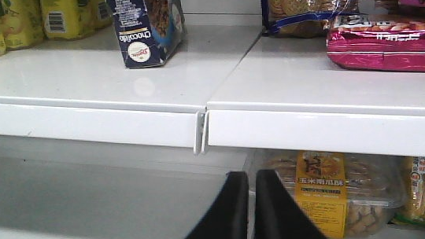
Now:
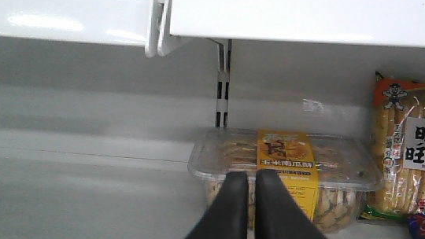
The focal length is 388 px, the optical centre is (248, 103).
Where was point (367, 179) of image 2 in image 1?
[392, 195]
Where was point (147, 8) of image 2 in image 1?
[193, 122]
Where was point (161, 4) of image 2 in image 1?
[203, 116]
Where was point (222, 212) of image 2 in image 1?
on the gripper
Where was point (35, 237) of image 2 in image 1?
[128, 237]
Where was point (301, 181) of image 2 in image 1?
[332, 198]
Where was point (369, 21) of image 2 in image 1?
[345, 135]
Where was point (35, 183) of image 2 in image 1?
[124, 189]
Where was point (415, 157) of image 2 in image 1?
out of view
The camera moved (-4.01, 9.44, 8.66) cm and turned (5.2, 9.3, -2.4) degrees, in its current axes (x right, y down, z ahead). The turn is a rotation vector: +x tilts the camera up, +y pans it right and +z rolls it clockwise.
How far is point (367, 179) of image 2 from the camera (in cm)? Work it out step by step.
Same point in image 1: (392, 195)
Lens distortion: small
With the camera's turn undone = (392, 195) rotated by (-5.2, -9.3, 2.4) degrees = (322, 233)
Shift in y = 233 − 179 = 54 px
Pixels from centre = 233 − 103 = 130 px
Depth = (focal length × move down − pixels from centre × move ahead) ÷ shift = (388 × 9.44 − 130 × 8.66) ÷ 54 = (3662.72 − 1125.8) ÷ 54 = 2536.92 ÷ 54 = 47.0 cm
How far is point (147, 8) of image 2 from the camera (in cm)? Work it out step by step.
Same point in image 1: (193, 122)
Lens distortion: small
With the camera's turn undone = (193, 122) rotated by (-5.2, -9.3, 2.4) degrees = (124, 155)
Shift in y = 155 − 8 = 147 px
Pixels from centre = 155 − 103 = 52 px
Depth = (focal length × move down − pixels from centre × move ahead) ÷ shift = (388 × 9.44 − 52 × 8.66) ÷ 147 = (3662.72 − 450.32) ÷ 147 = 3212.4 ÷ 147 = 21.9 cm
